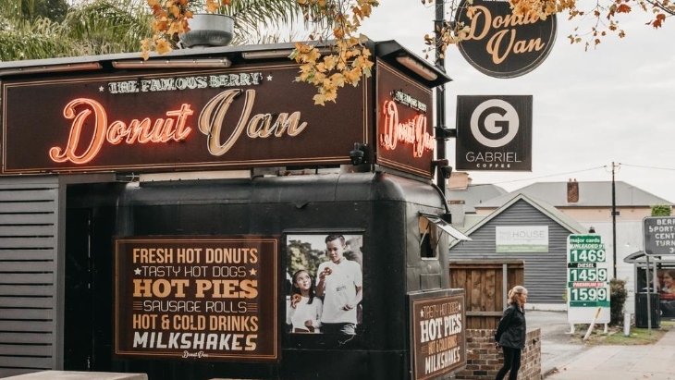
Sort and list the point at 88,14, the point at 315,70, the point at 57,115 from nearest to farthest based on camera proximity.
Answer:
1. the point at 315,70
2. the point at 57,115
3. the point at 88,14

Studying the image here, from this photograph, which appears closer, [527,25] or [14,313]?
[14,313]

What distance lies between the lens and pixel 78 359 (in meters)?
10.6

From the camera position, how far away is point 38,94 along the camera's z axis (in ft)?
36.0

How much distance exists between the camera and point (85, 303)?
34.9 feet

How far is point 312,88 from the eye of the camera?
1002 cm

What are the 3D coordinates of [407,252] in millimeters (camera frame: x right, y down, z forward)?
(718, 646, 9680)

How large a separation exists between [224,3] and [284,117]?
6.41 feet

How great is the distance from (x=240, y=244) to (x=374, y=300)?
1582 millimetres

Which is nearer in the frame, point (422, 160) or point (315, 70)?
point (315, 70)

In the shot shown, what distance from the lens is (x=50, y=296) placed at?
1049cm

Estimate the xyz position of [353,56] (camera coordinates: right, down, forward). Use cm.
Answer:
(17, -139, 981)

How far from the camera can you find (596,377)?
17281 mm

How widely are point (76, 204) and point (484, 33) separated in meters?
5.83

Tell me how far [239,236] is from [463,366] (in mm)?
3441

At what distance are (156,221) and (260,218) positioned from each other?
1247 mm

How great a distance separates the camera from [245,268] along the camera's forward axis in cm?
1002

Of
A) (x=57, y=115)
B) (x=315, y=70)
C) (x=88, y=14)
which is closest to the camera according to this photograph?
(x=315, y=70)

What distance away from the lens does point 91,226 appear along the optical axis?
10672 mm

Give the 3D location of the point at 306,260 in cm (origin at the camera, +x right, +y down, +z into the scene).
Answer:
(-32, 73, 975)

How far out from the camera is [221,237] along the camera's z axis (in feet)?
33.0

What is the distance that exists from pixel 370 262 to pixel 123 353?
10.0 ft

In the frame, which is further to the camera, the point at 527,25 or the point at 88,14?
the point at 88,14
